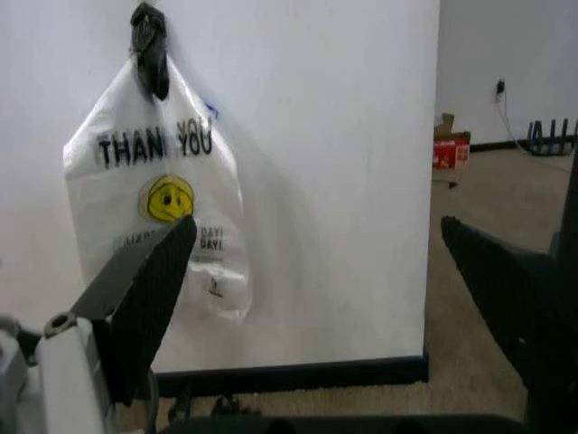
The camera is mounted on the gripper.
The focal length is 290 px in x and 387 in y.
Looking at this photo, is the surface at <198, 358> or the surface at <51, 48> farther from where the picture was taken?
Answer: the surface at <198, 358>
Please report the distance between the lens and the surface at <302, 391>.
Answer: 26.4in
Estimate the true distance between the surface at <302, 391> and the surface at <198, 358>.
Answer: 9.7in
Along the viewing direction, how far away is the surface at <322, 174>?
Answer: 22.3in
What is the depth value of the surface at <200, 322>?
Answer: 25.5in
